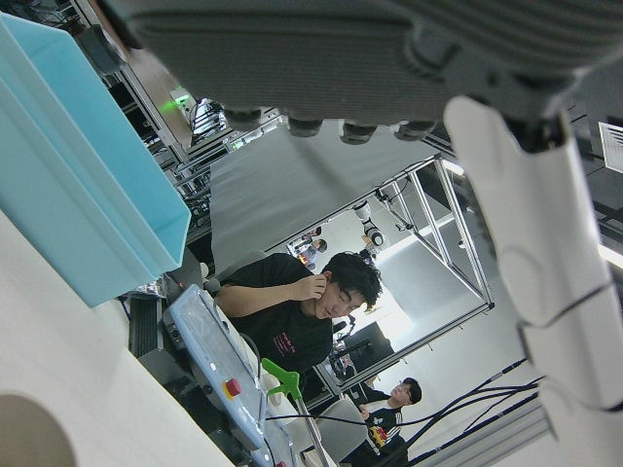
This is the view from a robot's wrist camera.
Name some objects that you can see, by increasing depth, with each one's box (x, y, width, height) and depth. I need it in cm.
1. light blue plastic bin: [0, 14, 190, 292]; 49.4 cm
2. red emergency stop button: [225, 378, 16, 19]; 77.1 cm

